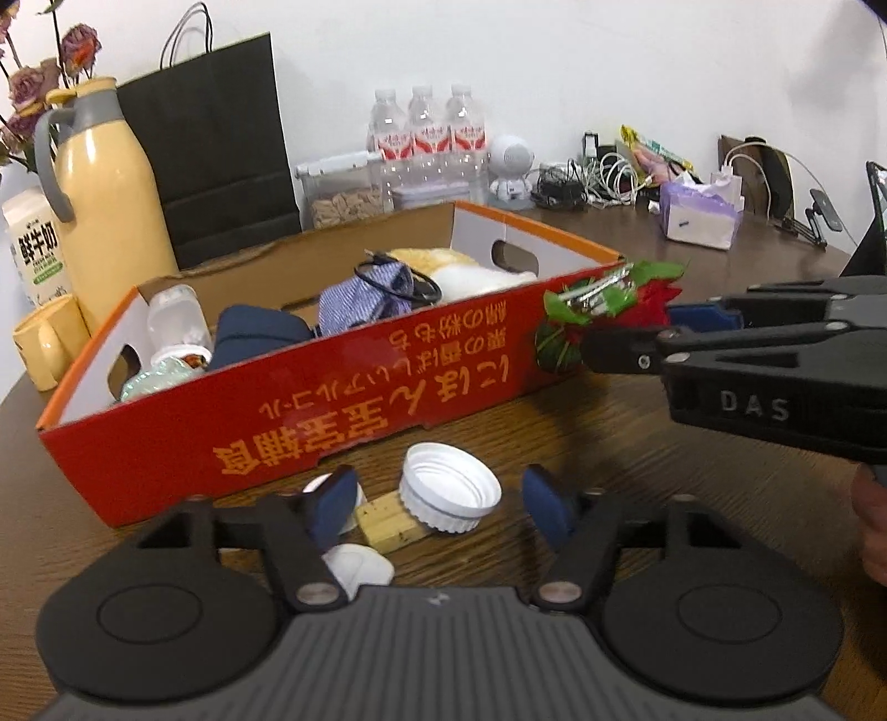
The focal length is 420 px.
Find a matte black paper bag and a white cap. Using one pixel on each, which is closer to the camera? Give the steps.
Matte black paper bag: pixel (204, 118), depth: about 39.9 cm
White cap: pixel (448, 489), depth: about 15.3 cm
Depths: 15.3 < 39.9
Closer: white cap
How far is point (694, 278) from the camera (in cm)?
36.9
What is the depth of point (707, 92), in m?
0.724
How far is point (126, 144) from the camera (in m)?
0.303
